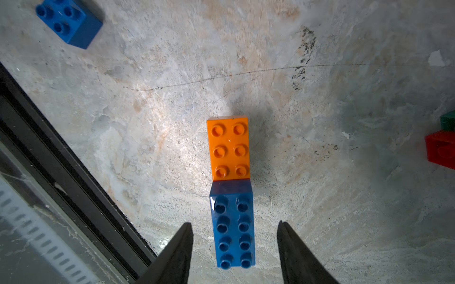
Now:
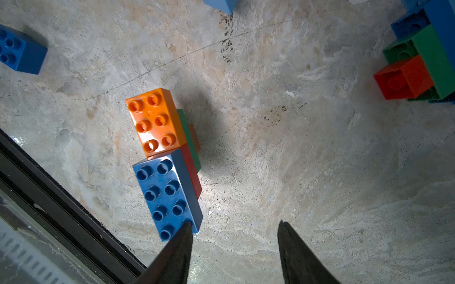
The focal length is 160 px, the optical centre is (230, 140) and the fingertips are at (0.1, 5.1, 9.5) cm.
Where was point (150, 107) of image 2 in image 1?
[233, 135]
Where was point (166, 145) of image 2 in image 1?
[239, 175]
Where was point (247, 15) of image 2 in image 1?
[328, 47]
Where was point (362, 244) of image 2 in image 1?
[365, 277]
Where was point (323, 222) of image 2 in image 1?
[338, 253]
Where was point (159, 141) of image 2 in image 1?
[232, 169]
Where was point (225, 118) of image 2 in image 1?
[277, 143]
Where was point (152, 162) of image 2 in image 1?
[230, 196]
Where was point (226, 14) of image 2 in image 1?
[308, 40]
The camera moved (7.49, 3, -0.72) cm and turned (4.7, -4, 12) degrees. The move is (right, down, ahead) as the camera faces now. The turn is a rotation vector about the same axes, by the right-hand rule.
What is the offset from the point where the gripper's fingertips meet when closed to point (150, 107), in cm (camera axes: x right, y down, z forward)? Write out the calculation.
Match in image 1: (233, 135)
Lens distortion: small
With the camera's turn undone = (233, 135) rotated by (-4.7, 4, -12) degrees = (244, 146)
Disparity in x = 244 - 150 = 94 px
Pixels from centre = 244 - 230 = 14 px
Depth = (focal length * move right - pixels from centre * move ahead) / disparity = (160 * 7.49 - 14 * (-0.72)) / 94 = (1198.4 - (-10.08)) / 94 = 1208.48 / 94 = 12.9 cm
Right of the camera ≈ -6.4 cm
Down from the camera ≈ -2.5 cm
Offset = (right, down, depth) - fingertips = (-6.4, -2.5, 12.9) - (0.1, 5.1, 9.5) = (-6.5, -7.6, 3.4) cm
Would closing now pinch that exact spot? no
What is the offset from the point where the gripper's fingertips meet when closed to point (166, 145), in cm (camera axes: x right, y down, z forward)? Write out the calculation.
Match in image 1: (239, 175)
Lens distortion: small
With the camera's turn undone = (239, 175) rotated by (-4.7, 4, -12) degrees = (259, 185)
Disparity in x = 259 - 166 = 93 px
Pixels from centre = 259 - 230 = 29 px
Depth = (focal length * move right - pixels from centre * move ahead) / disparity = (160 * 7.49 - 29 * (-0.72)) / 93 = (1198.4 - (-20.88)) / 93 = 1219.28 / 93 = 13.1 cm
Right of the camera = (x - centre x) * depth / focal length = (166 - 230) * 13.1 / 160 = -5.2 cm
Down from the camera = (y - centre y) * depth / focal length = (145 - 140) * 13.1 / 160 = 0.4 cm
Offset = (right, down, depth) - fingertips = (-5.2, 0.4, 13.1) - (0.1, 5.1, 9.5) = (-5.3, -4.7, 3.6) cm
Would closing now pinch that exact spot? no
